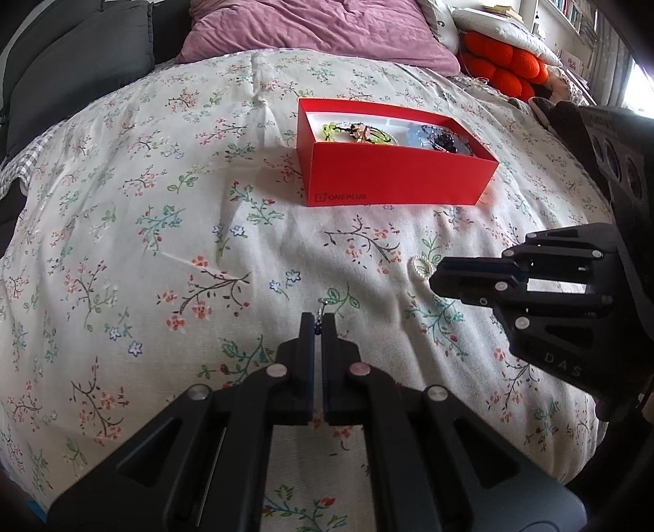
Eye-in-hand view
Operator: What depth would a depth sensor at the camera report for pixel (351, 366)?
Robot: 8.0 cm
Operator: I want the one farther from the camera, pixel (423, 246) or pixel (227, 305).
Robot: pixel (423, 246)
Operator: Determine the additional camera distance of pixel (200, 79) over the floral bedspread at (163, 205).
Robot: 13.2 cm
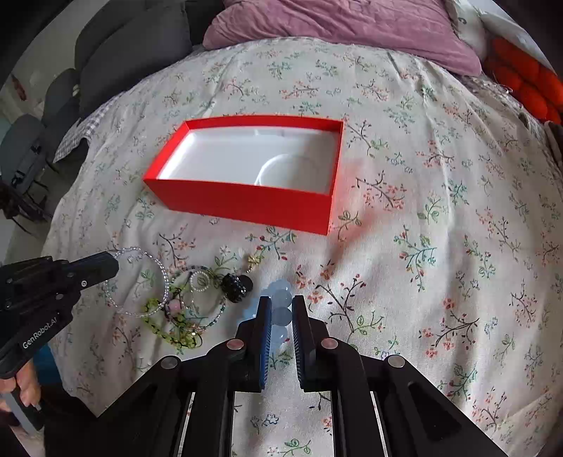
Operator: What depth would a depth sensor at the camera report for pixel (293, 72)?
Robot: 27.5 cm
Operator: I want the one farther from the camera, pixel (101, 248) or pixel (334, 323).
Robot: pixel (101, 248)
